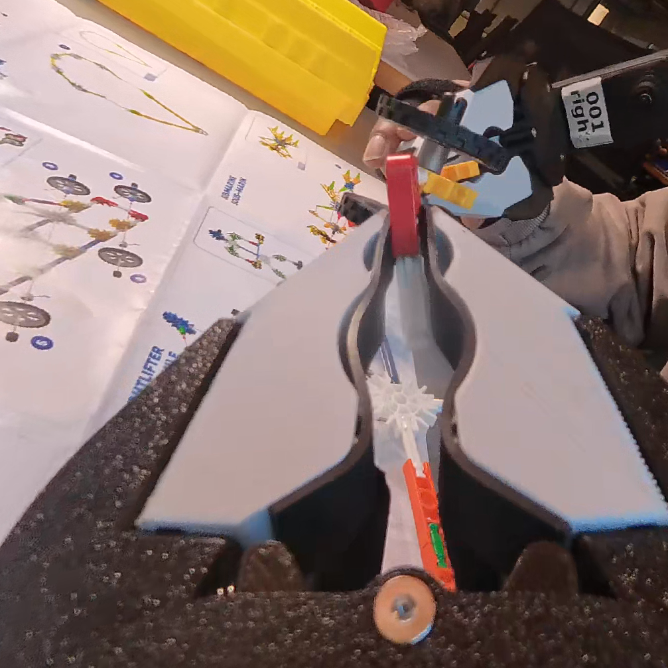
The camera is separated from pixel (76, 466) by 8.0 cm.
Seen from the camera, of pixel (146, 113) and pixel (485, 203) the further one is pixel (146, 113).
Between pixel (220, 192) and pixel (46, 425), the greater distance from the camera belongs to pixel (220, 192).
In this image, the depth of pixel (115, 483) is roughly 7.6 cm.
